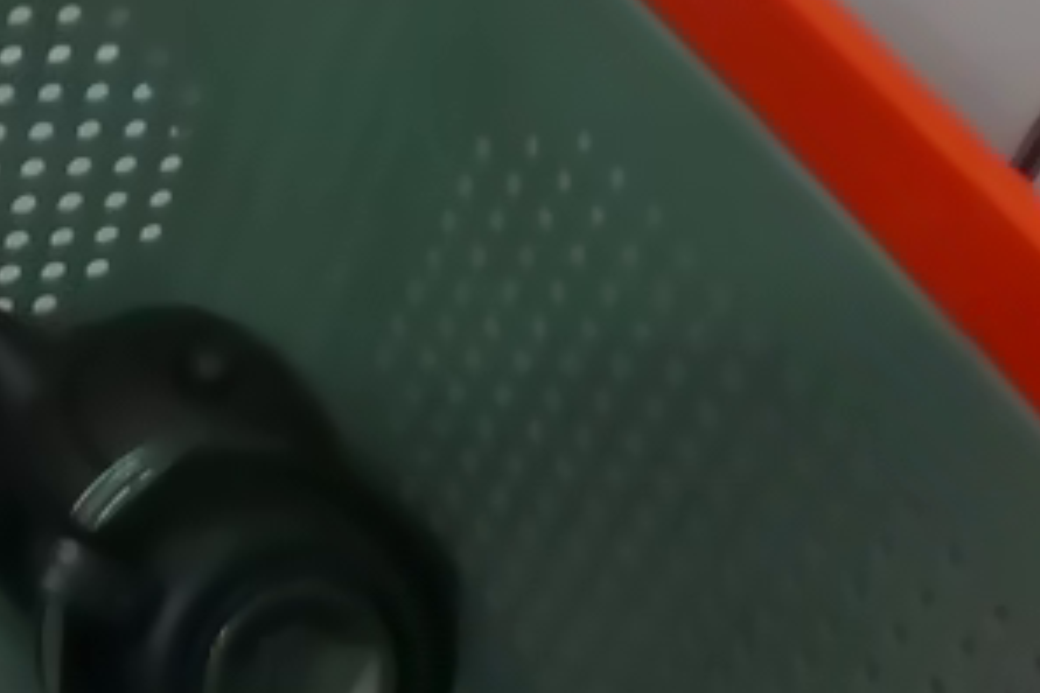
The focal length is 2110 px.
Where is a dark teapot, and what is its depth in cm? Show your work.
Location: (204, 586)
Edges: (40, 636), (361, 473)
Span in pixels = √((361 − 40)² + (636 − 473)²) = 360 px
Real span ≈ 6.8 cm
Depth = focal length × real span ÷ span in pixels = 2110 × 6.8 ÷ 360 = 39.9 cm
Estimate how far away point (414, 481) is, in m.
0.460
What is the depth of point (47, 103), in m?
0.425
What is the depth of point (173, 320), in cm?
45.2
